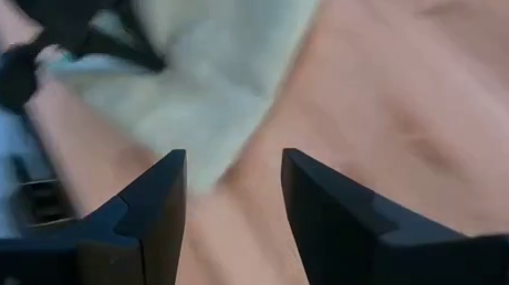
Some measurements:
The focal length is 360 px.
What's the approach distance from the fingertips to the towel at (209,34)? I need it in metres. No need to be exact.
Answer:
0.21 m
